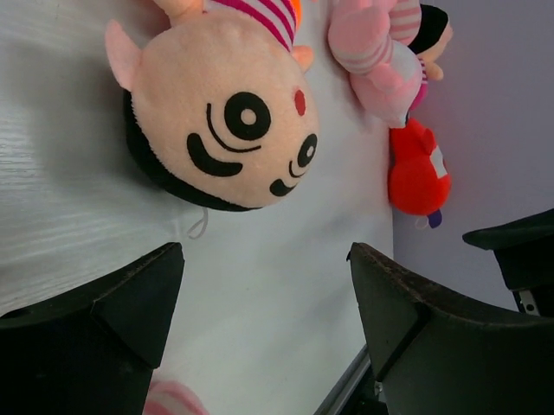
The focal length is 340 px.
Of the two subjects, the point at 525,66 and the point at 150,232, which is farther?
the point at 525,66

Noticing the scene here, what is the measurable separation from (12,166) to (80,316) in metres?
0.11

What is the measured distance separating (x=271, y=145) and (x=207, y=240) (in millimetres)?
110

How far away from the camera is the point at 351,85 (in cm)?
47.4

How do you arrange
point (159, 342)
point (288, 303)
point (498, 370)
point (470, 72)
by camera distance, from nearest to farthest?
point (498, 370) < point (159, 342) < point (288, 303) < point (470, 72)

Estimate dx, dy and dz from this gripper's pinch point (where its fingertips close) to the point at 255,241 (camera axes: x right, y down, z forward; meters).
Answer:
(-0.015, 0.009, 0.146)

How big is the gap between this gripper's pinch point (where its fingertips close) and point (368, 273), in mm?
46

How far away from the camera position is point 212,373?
25.3 cm

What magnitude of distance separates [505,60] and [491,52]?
0.093ft

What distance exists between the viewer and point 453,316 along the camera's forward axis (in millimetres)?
69

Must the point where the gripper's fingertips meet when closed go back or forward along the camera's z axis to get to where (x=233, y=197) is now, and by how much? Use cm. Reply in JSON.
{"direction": "forward", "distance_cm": 2.7}

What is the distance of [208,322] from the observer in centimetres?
24.9

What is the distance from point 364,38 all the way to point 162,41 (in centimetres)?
29.0

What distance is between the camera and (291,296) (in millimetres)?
347

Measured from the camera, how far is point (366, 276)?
13.0 centimetres

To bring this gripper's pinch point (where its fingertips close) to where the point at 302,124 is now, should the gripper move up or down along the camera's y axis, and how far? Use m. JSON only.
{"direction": "up", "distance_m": 0.061}

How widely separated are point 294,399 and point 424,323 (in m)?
0.33

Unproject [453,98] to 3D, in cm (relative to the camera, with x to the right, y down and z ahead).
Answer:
(32.9, -21.5, 63.6)

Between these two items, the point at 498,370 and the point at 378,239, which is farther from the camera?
the point at 378,239

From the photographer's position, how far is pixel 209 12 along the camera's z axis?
0.553ft

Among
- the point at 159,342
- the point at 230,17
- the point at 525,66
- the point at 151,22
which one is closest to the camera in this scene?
the point at 159,342

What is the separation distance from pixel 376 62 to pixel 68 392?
42.6cm

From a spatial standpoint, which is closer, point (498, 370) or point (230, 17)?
point (498, 370)

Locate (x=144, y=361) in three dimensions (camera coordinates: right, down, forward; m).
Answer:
(-0.045, 0.050, 0.112)

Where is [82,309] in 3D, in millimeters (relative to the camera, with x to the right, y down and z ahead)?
(-46, 23, 79)

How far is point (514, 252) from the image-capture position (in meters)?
0.31

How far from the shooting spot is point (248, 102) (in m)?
0.15
